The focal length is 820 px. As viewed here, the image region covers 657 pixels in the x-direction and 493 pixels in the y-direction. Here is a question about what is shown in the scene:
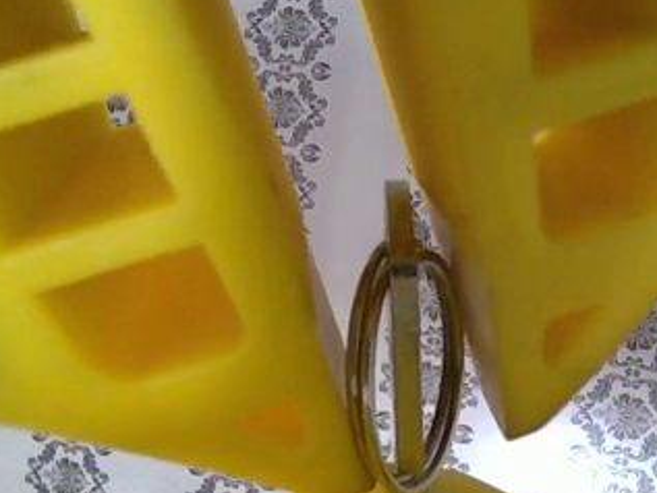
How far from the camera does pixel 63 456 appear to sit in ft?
2.140

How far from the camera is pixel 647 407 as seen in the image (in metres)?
0.526

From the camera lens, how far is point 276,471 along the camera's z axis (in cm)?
6.9

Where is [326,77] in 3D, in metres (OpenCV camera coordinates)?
(-0.001, -0.123, 0.590)

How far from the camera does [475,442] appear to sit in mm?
563

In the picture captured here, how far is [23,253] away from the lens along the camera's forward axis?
5.2 cm

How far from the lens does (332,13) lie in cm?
58.7

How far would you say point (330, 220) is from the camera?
59.0 centimetres

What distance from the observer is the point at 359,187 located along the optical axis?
583 mm

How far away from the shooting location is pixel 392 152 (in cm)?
57.5
